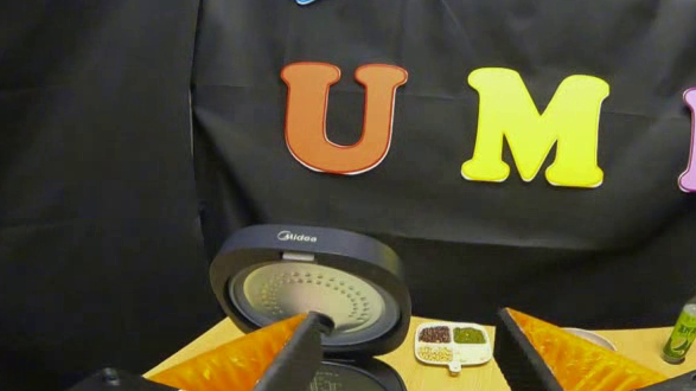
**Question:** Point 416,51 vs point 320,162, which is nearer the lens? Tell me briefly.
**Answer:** From the camera's viewpoint, the closer of point 416,51 and point 320,162 is point 416,51.

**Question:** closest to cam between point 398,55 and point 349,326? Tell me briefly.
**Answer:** Of point 398,55 and point 349,326, the camera is closer to point 349,326.

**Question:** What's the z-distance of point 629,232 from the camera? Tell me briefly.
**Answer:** From the lens, point 629,232 is about 69.6 cm away.

